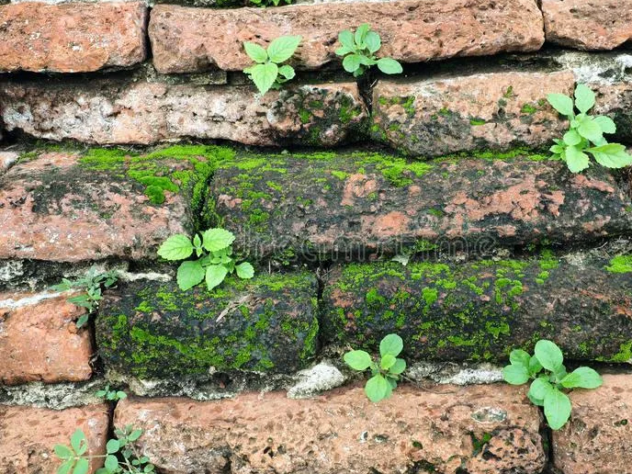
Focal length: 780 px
Before I go further, how long is the mossy brick @ 410,206?
roughly 22.5 centimeters
Camera-to-plant leaf @ 612,155 range?
roughly 41.5 centimeters
